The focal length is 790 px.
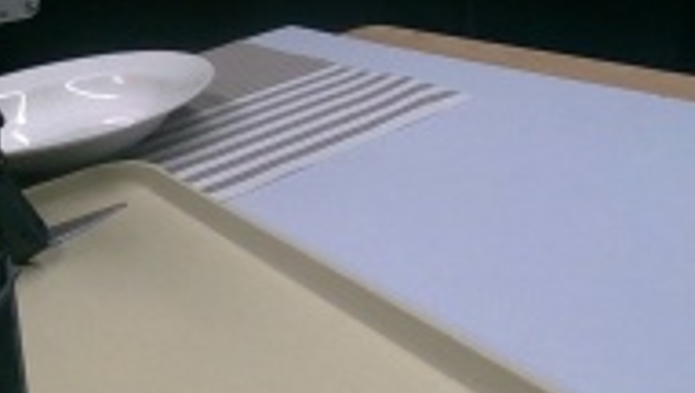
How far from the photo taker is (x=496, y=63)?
0.623 meters

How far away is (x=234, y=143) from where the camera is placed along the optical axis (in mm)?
490

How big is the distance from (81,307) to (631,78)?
16.03 inches

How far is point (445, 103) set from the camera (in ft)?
1.682

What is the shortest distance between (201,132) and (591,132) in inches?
9.45

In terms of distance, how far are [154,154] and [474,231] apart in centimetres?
22.2

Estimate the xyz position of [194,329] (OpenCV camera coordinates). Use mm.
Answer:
(-60, 52, 305)

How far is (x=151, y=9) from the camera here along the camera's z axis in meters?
0.824

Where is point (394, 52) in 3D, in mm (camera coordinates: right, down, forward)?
(37, -114, 635)

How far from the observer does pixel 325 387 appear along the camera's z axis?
0.264m

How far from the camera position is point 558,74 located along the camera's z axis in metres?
0.581

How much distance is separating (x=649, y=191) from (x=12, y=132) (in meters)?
0.417

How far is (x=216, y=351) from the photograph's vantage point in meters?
0.290

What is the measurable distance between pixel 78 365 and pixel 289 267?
9.3 cm

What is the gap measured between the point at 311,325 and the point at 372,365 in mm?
35

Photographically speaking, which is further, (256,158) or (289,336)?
(256,158)

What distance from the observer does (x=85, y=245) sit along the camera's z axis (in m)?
0.378

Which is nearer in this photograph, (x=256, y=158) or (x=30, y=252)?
(x=30, y=252)

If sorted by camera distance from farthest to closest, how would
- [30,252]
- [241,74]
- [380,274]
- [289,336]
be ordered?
[241,74] > [30,252] > [380,274] > [289,336]

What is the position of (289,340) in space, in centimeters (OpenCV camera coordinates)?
(-2.2, 5.3, 29.1)

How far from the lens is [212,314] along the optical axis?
0.312 meters

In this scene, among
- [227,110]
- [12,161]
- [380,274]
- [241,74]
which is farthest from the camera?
[241,74]

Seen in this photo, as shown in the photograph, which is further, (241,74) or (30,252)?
(241,74)
